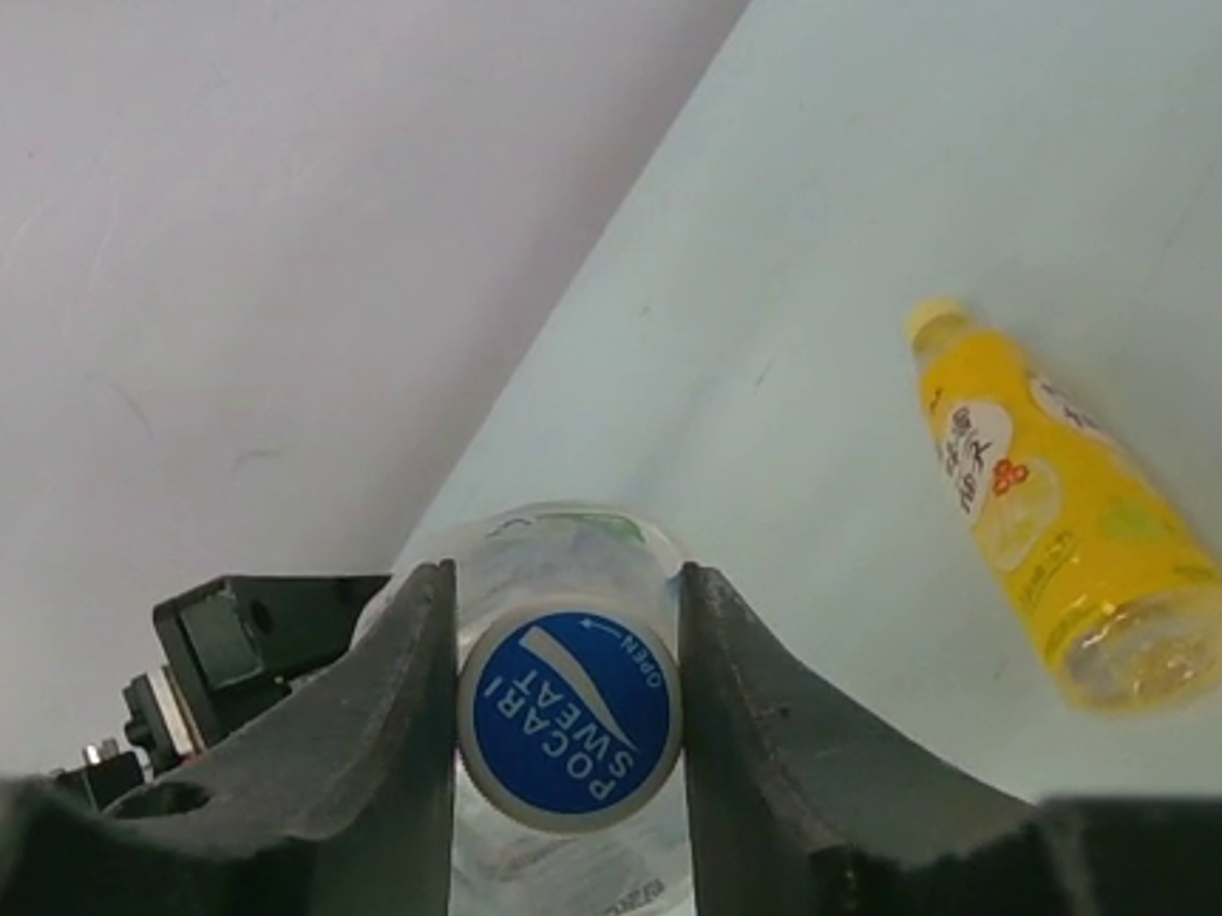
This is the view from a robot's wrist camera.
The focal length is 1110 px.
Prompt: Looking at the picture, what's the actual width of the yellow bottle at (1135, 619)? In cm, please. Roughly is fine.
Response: 6 cm

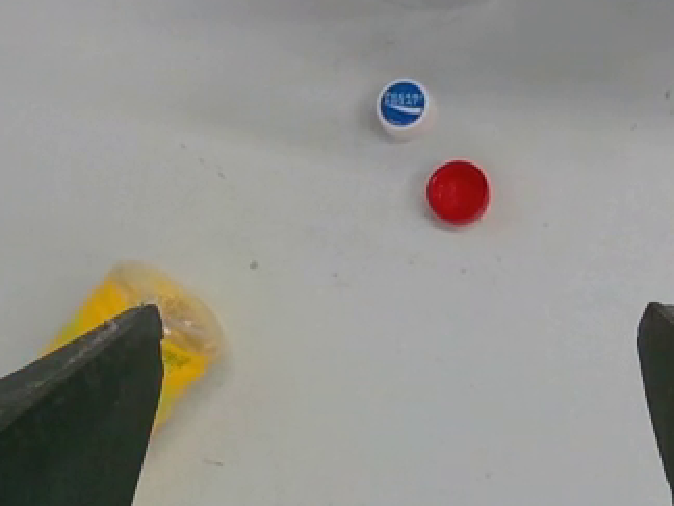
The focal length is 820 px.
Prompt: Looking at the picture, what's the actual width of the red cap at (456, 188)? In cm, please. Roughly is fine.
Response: 3 cm

